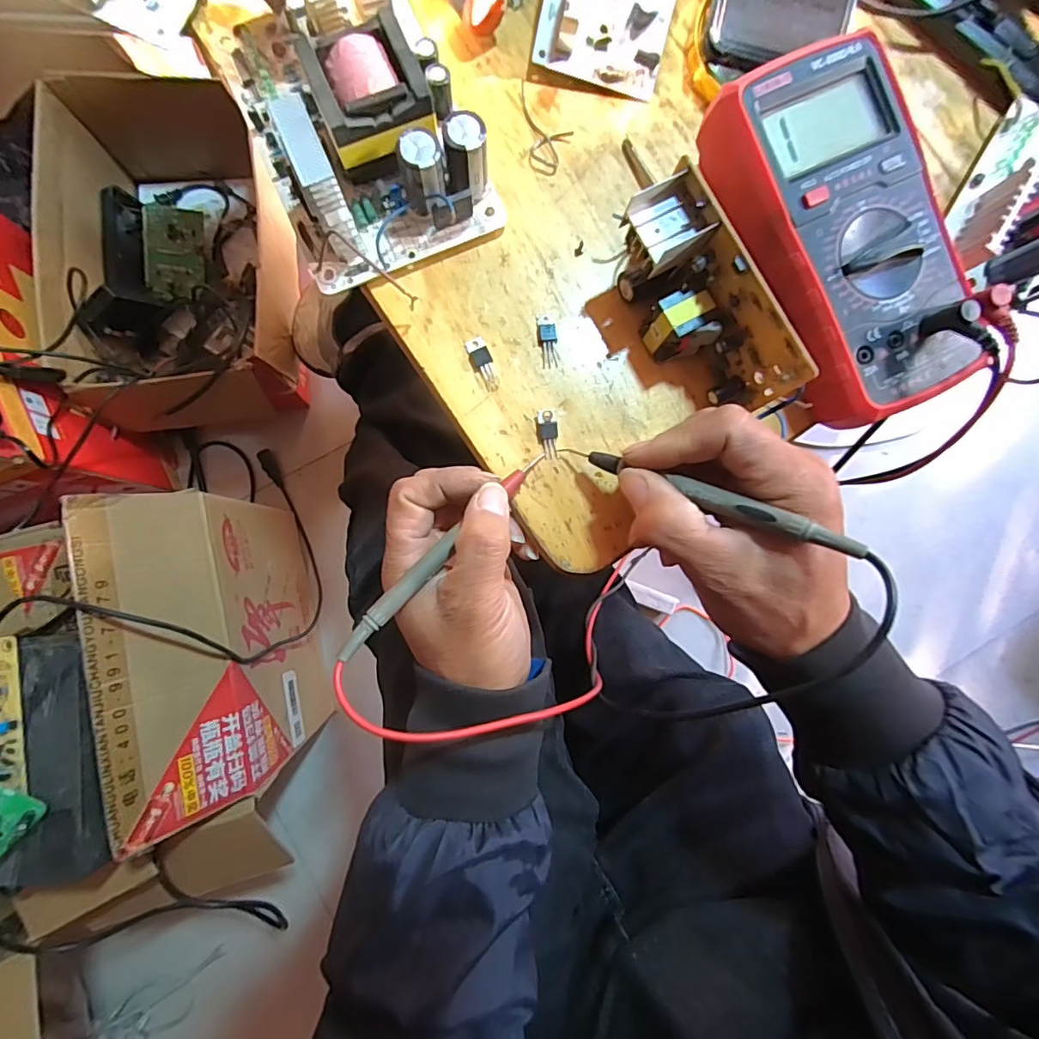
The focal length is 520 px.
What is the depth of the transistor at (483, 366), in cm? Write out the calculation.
Edge pixels: (471, 339), (493, 390)
Physical size: about 3.0 cm
Size in pixels = sqrt((493 - 471)^2 + (390 - 339)^2) = 56 px
Depth = focal length * physical size / size in pixels = 520 * 3.0 / 56 = 27.9 cm
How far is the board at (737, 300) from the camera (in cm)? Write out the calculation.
Edge pixels: (646, 182), (782, 405)
Physical size: about 13.1 cm
Size in pixels = sqrt((782 - 646)^2 + (405 - 182)^2) = 261 px
Depth = focal length * physical size / size in pixels = 520 * 13.1 / 261 = 26.1 cm
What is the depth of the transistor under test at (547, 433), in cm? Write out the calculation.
Edge pixels: (546, 410), (548, 456)
Physical size: about 2.5 cm
Size in pixels = sqrt((548 - 546)^2 + (456 - 410)^2) = 46 px
Depth = focal length * physical size / size in pixels = 520 * 2.5 / 46 = 28.3 cm
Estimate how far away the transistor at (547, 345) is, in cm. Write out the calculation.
Edge pixels: (544, 316), (551, 368)
Physical size: about 2.9 cm
Size in pixels = sqrt((551 - 544)^2 + (368 - 316)^2) = 52 px
Depth = focal length * physical size / size in pixels = 520 * 2.9 / 52 = 29.0 cm
